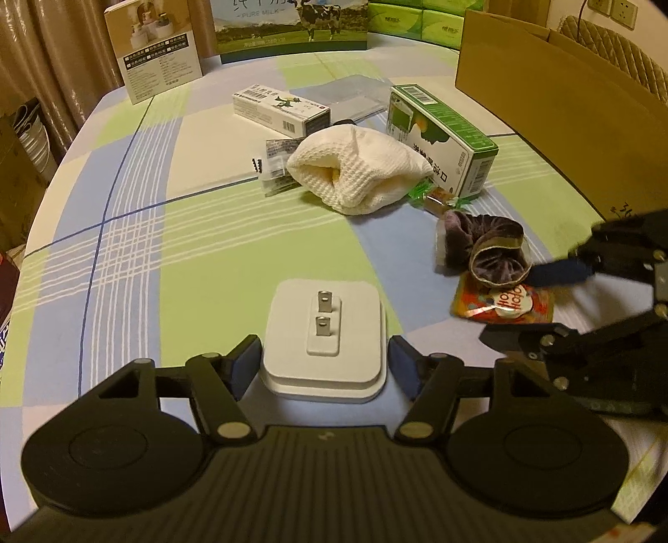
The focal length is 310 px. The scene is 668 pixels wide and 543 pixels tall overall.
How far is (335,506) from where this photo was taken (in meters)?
0.040

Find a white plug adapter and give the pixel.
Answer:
(323, 334)

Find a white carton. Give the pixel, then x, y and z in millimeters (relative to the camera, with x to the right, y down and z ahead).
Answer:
(279,109), at (-46, -158, 286)

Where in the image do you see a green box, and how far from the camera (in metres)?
(442, 138), 0.218 metres

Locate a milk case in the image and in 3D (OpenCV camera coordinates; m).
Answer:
[292,25], at (-0.059, -0.417, 0.423)

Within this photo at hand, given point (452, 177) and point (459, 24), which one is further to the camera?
point (459, 24)

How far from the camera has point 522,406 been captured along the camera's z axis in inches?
2.36

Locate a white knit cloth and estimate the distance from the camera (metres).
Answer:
[358, 171], 0.198 metres

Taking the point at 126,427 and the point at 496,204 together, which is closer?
the point at 126,427

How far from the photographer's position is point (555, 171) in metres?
0.270

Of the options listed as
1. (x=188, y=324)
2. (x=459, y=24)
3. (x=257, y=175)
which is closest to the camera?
(x=188, y=324)

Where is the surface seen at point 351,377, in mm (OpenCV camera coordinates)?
(11, 49, 130)

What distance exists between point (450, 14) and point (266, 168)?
0.562 meters

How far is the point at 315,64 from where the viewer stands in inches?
16.91

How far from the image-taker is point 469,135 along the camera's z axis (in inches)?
8.08

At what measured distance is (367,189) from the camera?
20.7 cm

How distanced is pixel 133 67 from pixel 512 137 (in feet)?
1.823

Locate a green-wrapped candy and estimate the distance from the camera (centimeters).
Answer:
[434,198], 22.4 centimeters

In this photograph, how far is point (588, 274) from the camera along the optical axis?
0.440ft

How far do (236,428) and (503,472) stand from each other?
0.187 feet

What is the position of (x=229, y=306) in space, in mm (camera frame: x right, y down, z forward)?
(-61, 26, 191)

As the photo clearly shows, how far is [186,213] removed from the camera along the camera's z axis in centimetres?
24.4

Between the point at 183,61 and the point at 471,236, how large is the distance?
0.501 meters
